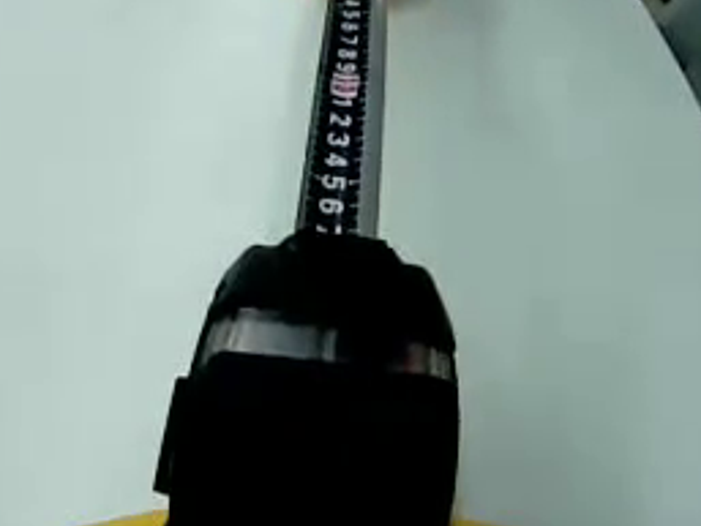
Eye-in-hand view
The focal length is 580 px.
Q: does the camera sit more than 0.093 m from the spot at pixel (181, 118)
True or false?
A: true
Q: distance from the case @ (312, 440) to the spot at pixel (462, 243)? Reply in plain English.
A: Straight-line distance, the case @ (312, 440) to the spot at pixel (462, 243): 0.139 m.
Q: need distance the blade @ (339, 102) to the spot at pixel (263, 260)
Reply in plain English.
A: In the real scene, the blade @ (339, 102) and the spot at pixel (263, 260) are separated by 0.150 m, point to point.
